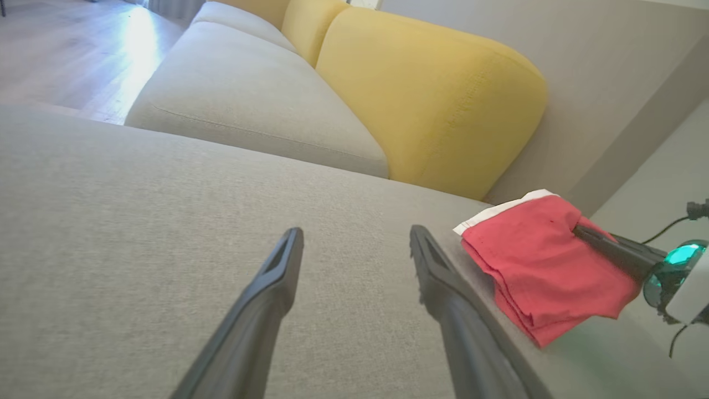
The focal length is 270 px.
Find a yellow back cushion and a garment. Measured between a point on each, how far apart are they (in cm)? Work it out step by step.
Yellow back cushion: pixel (311, 14), depth ~ 160.0 cm
Garment: pixel (562, 286), depth ~ 27.4 cm
Gap across the image ~ 135.2 cm
Depth gap = 160.0 - 27.4 = 132.6 cm
Straight-line distance = sqrt(gap across the image**2 + depth gap**2) = sqrt(135.2**2 + 132.6**2) = 189.4 cm
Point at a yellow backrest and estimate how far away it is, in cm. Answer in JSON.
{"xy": [441, 90], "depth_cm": 63.3}
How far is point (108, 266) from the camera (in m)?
0.167
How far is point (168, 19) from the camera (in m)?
2.511
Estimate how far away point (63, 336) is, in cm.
13.1
